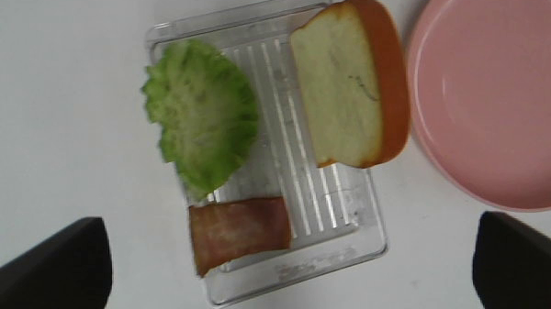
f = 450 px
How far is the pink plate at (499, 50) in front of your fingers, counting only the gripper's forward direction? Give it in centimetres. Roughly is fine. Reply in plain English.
In the gripper's forward direction, the gap from the tips to the pink plate at (499, 50) measures 29 centimetres.
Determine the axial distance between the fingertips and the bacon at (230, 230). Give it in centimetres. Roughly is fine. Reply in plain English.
The approach-axis offset between the TCP and the bacon at (230, 230) is 20 centimetres.
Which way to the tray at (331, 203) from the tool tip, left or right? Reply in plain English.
Aligning the TCP with the tray at (331, 203) requires a shift to the right.
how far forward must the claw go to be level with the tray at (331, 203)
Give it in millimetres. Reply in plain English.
Looking down the gripper's axis, the fingertips are behind the tray at (331, 203) by 224 millimetres.
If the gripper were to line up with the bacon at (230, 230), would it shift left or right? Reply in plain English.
In the photo, the bacon at (230, 230) is found to the left of the gripper.
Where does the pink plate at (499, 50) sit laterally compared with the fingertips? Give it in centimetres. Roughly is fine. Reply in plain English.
The sideways correction needed to align the end effector with the pink plate at (499, 50) is 18 centimetres right.
